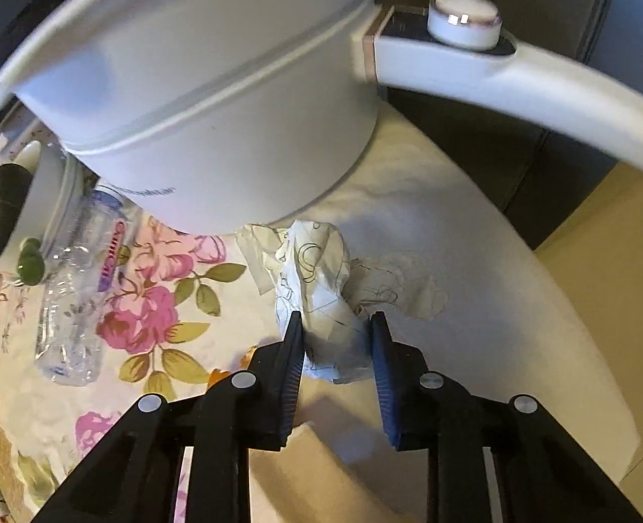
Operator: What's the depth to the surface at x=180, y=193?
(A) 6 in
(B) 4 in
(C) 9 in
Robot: A
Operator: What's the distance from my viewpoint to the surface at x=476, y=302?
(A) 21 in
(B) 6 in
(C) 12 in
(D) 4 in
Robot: B
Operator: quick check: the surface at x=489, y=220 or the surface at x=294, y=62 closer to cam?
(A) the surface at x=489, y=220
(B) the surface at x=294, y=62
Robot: B
